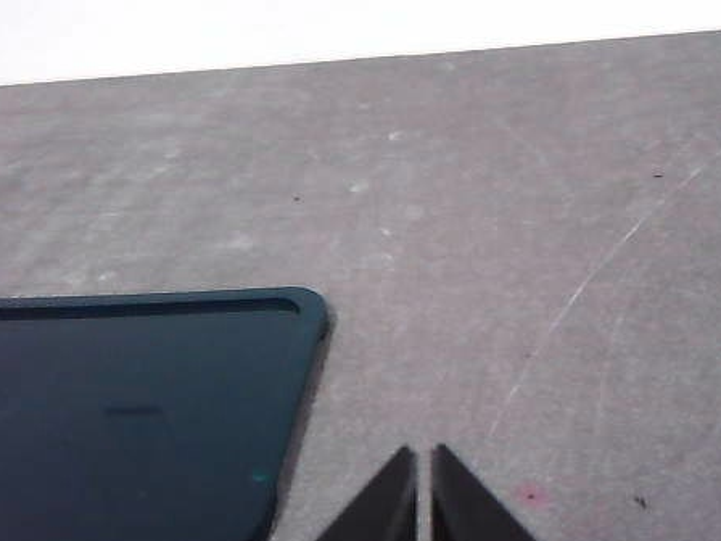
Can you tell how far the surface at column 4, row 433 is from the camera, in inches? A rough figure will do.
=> 12 inches.
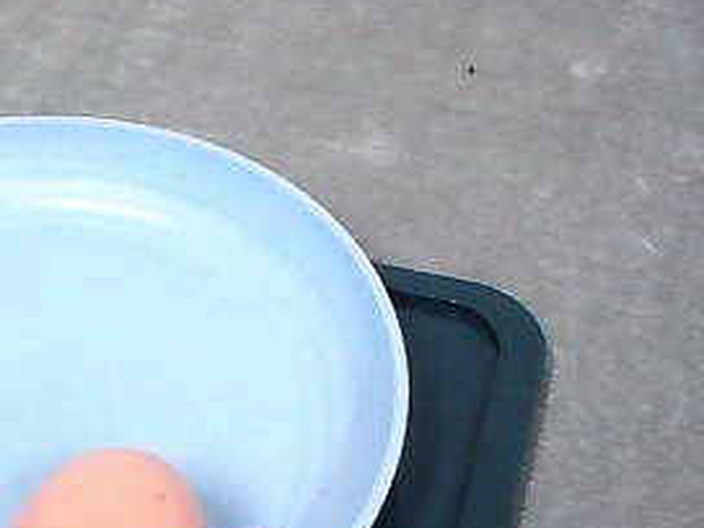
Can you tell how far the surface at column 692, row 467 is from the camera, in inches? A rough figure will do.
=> 12 inches.
